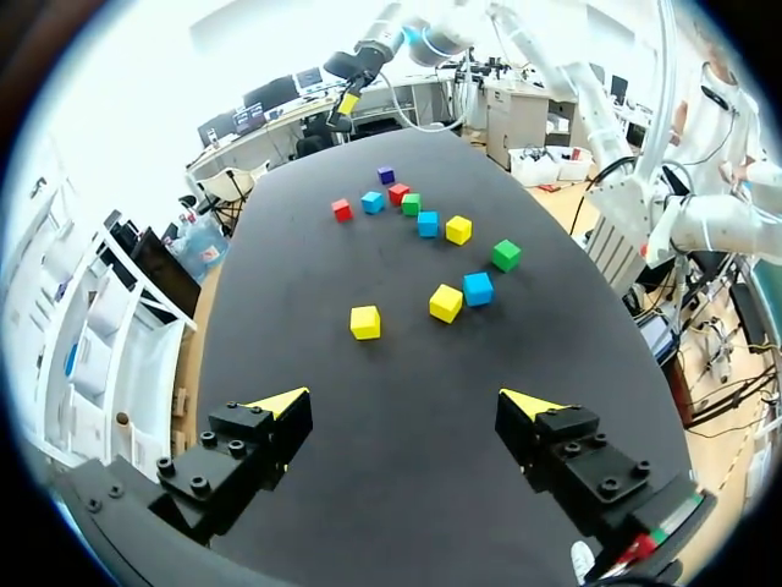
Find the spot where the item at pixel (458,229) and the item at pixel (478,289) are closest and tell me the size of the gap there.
approximately 8.2 cm
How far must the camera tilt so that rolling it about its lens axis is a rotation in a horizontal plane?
approximately 38°
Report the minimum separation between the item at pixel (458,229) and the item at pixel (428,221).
approximately 1.3 cm
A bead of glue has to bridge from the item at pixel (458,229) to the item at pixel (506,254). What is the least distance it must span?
approximately 5.2 cm
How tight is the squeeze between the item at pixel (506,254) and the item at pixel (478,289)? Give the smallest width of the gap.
approximately 4.3 cm
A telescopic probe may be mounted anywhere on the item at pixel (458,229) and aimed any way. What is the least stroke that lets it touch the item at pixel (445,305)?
approximately 10.1 cm
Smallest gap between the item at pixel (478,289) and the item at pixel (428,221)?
approximately 11.7 cm
